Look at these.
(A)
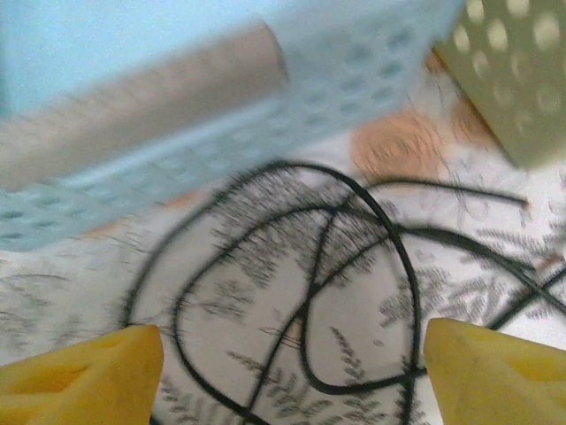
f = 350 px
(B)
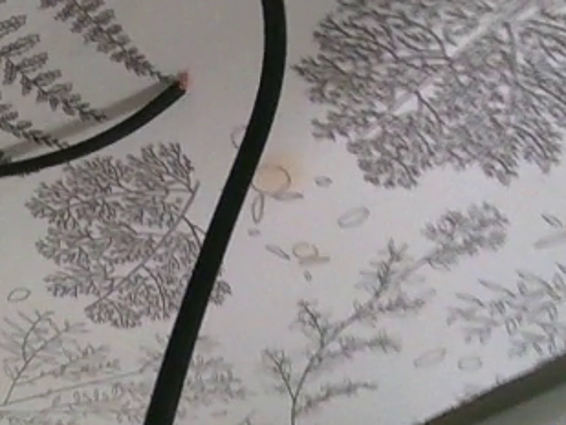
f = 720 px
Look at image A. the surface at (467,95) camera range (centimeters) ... 15.3
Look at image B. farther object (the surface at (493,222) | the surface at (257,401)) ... surface at (257,401)
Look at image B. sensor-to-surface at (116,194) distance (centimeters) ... 16.8
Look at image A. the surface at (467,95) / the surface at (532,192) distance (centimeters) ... 5.0
